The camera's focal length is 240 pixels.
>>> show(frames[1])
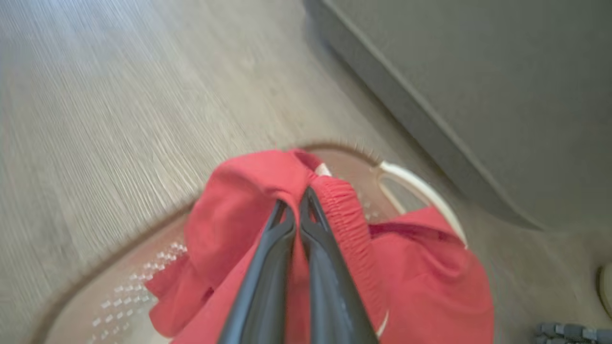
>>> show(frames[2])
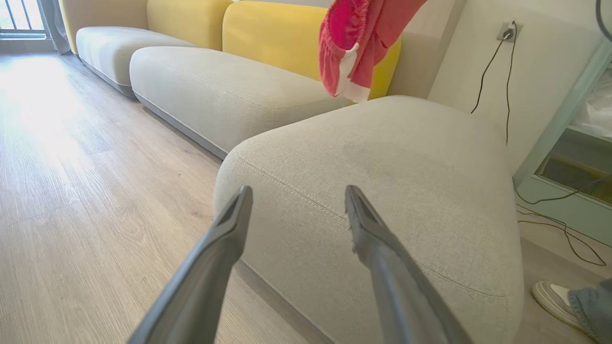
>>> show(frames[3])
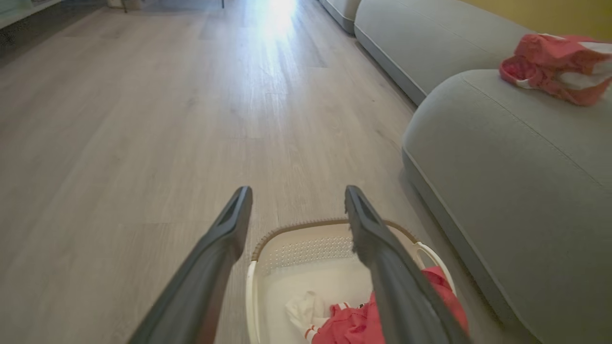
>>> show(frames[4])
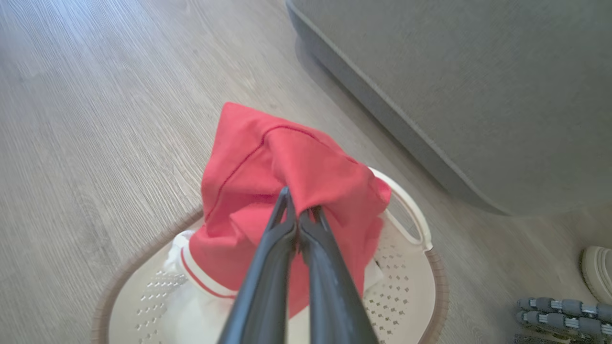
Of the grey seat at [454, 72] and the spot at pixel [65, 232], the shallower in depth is the grey seat at [454, 72].
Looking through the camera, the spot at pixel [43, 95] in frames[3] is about 843 mm away.
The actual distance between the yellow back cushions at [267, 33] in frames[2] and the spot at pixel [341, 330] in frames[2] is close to 1456 mm.
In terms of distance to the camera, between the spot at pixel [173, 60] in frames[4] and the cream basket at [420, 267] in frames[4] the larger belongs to the spot at pixel [173, 60] in frames[4].
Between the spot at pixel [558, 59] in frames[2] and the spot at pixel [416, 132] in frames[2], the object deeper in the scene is the spot at pixel [558, 59] in frames[2].
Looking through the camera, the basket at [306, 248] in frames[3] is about 436 mm away.
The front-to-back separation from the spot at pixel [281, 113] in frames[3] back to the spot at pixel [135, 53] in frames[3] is 240 mm.
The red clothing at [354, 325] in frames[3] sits 340 mm from the camera.
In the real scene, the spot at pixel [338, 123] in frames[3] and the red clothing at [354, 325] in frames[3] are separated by 702 mm, point to point.
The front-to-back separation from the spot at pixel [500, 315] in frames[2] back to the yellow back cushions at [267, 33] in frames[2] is 1089 mm.
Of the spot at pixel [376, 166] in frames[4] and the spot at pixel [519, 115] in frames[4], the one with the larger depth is the spot at pixel [376, 166] in frames[4].
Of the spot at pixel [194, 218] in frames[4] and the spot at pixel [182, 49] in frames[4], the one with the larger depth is the spot at pixel [182, 49] in frames[4].
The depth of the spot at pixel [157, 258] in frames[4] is 203 mm.
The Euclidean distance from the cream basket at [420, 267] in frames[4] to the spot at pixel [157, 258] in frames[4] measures 263 mm.
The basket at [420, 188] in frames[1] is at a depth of 187 mm.
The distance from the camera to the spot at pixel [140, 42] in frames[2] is 1400 mm.
